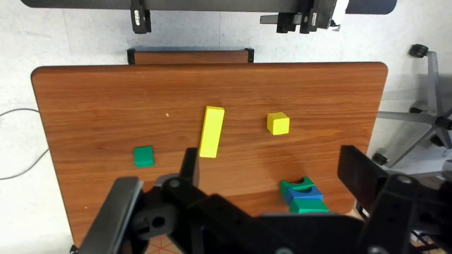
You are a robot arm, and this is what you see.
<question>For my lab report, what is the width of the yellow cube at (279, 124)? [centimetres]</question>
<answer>3.8 cm</answer>
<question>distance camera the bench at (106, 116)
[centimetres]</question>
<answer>41.3 cm</answer>
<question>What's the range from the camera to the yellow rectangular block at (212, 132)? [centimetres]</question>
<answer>43.9 cm</answer>
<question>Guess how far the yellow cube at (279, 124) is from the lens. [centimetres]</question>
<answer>42.7 cm</answer>
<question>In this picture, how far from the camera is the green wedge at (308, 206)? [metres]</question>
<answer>0.455 m</answer>
